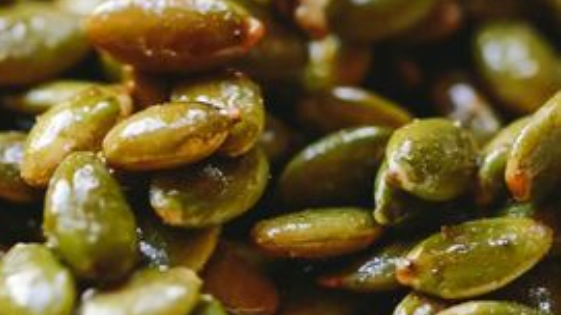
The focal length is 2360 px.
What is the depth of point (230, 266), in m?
0.16
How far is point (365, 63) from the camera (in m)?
0.18
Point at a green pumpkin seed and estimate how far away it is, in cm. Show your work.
Location: (172, 30)
Edge pixels: (87, 25), (261, 34)
Span in pixels = √((261 − 87)² + (34 − 25)²) = 174 px
Actual span ≈ 1.2 cm
Depth = focal length × actual span / span in pixels = 2360 × 1.2 / 174 = 16.3 cm
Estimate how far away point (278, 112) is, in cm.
17.6
